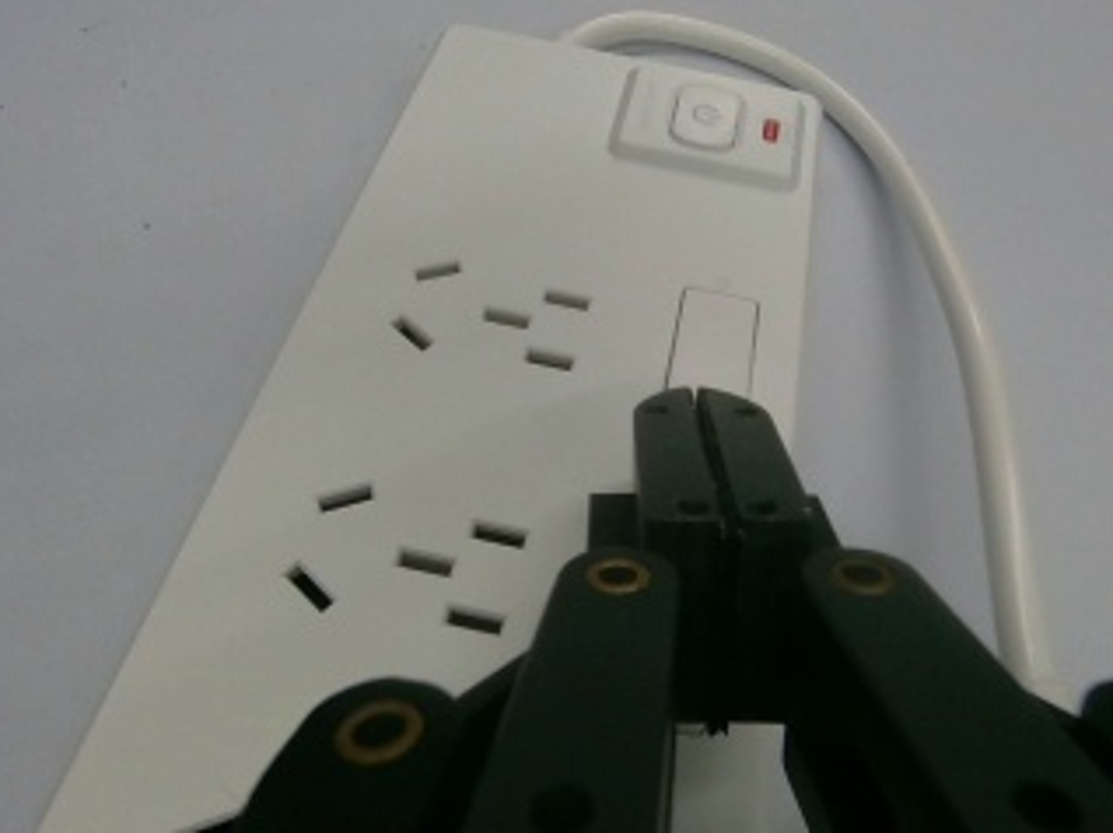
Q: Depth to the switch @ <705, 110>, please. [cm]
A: Roughly 15.7cm from the viewpoint.
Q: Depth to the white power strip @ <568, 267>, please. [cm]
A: Roughly 13.7cm from the viewpoint.
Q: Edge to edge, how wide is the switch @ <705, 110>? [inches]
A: Somewhere near 0.5in.
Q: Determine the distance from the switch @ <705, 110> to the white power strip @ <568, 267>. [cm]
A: Estimated: 5.0cm.
